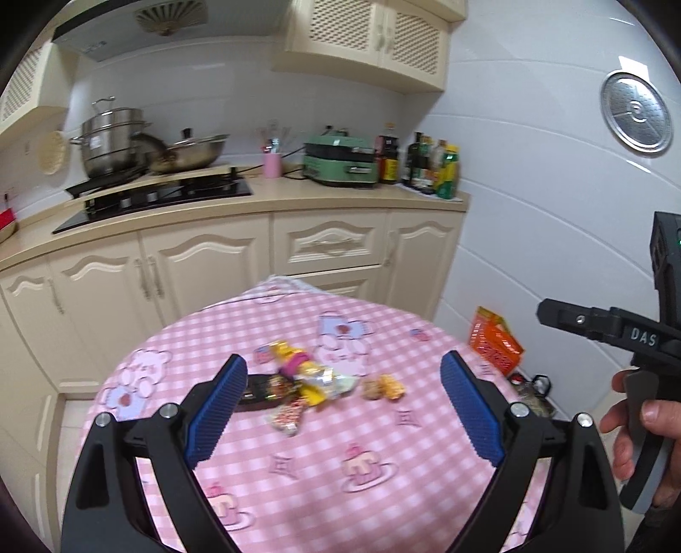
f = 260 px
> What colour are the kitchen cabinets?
The kitchen cabinets are cream.
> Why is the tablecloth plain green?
The tablecloth isn't plain green; it is pink and white checked with cartoon pictures.
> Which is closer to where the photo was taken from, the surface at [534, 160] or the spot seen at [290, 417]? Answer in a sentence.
The spot seen at [290, 417] is nearer the lens.
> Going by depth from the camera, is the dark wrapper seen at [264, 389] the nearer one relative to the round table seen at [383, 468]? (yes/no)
No
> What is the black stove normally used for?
Cooking food
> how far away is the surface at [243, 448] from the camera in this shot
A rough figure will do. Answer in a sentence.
I'd say 212 mm.
